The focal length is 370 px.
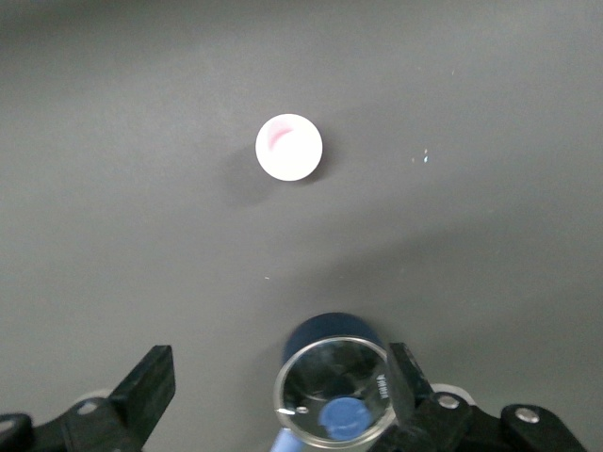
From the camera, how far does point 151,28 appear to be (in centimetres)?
45.9

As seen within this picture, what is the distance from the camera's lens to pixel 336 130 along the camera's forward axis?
0.50 m

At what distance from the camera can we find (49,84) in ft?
1.53

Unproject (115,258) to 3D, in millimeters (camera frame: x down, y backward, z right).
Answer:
(41, -517, -269)

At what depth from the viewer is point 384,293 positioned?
0.55 m

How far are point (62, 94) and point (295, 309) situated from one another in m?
0.43

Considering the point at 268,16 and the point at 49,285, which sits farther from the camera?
the point at 49,285

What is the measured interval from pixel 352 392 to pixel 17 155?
1.814 ft

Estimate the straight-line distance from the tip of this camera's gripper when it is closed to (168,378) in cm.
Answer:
4.8

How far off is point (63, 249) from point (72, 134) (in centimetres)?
16.0

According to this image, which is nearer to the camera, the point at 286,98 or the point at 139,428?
the point at 139,428

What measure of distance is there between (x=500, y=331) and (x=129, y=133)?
2.046 feet

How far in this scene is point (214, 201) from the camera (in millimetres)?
509

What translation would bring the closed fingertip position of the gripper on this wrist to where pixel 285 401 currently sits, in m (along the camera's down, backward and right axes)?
(0.170, -0.327, -0.015)

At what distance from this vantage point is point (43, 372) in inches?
21.49

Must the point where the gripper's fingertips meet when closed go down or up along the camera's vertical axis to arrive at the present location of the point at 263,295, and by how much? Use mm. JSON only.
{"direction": "down", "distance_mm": 34}

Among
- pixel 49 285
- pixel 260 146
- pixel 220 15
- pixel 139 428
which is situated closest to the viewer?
pixel 139 428

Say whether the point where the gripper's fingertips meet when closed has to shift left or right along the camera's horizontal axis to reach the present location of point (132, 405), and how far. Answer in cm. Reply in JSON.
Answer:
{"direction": "left", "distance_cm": 4.5}

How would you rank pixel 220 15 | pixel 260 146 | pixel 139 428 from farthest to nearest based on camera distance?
1. pixel 220 15
2. pixel 260 146
3. pixel 139 428

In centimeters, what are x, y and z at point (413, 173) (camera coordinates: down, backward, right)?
(-8.0, -51.6, 15.4)

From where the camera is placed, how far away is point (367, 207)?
523 millimetres

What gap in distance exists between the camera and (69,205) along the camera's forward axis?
1.635ft

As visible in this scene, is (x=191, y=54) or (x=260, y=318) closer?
(x=191, y=54)

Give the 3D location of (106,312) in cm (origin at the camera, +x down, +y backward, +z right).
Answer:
(12.1, -53.3, -29.0)

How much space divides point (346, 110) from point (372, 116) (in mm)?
37

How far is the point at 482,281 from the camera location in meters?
0.56

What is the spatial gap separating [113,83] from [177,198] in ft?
0.55
